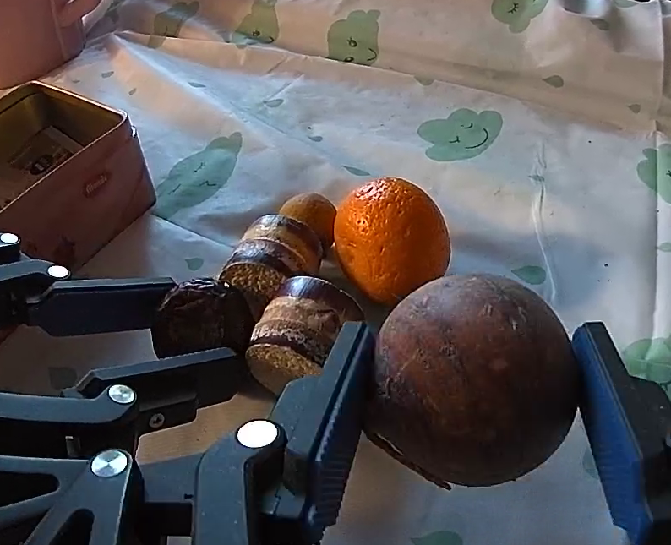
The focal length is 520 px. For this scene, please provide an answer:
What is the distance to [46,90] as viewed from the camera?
0.955 ft

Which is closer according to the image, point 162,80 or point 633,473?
point 633,473

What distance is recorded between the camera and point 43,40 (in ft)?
1.381

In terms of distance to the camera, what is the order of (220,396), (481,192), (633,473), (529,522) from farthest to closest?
(481,192) → (220,396) → (529,522) → (633,473)

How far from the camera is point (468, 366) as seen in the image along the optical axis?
9.5 cm

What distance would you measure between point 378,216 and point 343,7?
25.3cm

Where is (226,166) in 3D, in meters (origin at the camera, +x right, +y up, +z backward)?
(-0.060, 0.054, -0.271)

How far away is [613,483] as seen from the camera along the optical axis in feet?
0.242

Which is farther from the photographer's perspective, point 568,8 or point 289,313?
point 568,8

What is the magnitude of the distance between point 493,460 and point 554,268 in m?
0.124

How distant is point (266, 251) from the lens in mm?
181

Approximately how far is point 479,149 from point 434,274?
117 millimetres

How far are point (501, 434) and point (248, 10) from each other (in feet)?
1.316

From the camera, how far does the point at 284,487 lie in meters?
0.076

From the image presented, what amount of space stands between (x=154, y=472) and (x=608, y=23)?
1.132ft

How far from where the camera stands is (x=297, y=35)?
1.215 feet

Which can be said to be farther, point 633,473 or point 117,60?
point 117,60

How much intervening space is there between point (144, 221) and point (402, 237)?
14.3 cm

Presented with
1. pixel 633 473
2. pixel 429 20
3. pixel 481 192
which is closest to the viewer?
pixel 633 473

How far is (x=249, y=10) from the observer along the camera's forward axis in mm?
390

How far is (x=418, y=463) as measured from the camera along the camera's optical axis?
0.102 meters

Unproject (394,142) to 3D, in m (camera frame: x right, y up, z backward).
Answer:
(0.031, 0.071, -0.275)

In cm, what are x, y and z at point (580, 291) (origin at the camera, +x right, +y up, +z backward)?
(9.3, -0.9, -18.4)
